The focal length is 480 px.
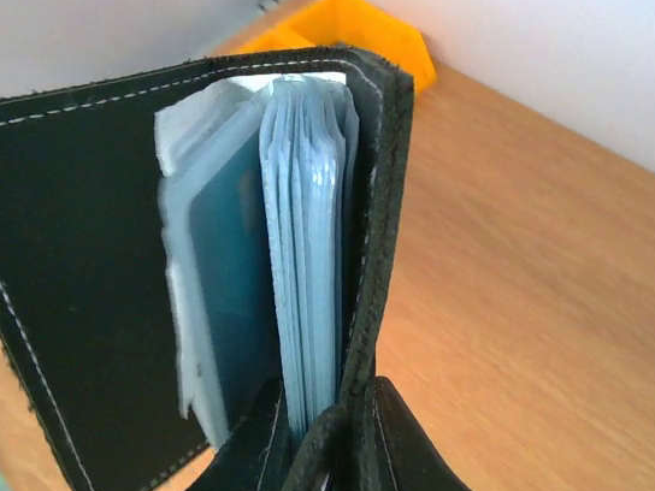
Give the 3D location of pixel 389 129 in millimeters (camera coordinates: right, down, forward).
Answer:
(10, -18, 73)

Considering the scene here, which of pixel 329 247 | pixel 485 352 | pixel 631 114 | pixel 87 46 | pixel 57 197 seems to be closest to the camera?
pixel 329 247

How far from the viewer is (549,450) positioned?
0.426 m

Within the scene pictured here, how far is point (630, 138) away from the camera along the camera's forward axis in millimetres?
557

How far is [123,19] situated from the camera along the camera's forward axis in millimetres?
630

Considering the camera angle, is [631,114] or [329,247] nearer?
[329,247]

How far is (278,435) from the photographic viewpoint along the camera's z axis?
68mm

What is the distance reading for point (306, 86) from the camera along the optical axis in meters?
0.084

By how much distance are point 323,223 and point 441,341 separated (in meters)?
0.434

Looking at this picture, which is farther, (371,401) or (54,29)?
(54,29)

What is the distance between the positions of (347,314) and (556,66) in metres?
0.592

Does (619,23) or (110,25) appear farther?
(110,25)

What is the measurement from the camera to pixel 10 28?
1.738 ft

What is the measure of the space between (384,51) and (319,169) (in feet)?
2.109

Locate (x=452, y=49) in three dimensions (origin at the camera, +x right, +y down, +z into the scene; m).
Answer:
(0.171, -0.268, 0.641)

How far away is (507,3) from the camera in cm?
54.0

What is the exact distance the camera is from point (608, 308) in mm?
487

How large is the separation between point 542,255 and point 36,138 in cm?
49.5

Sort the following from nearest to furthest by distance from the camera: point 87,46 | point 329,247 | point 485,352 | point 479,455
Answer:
point 329,247
point 479,455
point 485,352
point 87,46

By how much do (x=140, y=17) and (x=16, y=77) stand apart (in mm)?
184

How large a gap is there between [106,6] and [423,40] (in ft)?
1.358

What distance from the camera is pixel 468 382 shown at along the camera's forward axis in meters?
0.456

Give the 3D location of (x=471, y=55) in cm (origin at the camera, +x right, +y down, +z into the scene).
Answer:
(19.2, -25.4, 62.6)
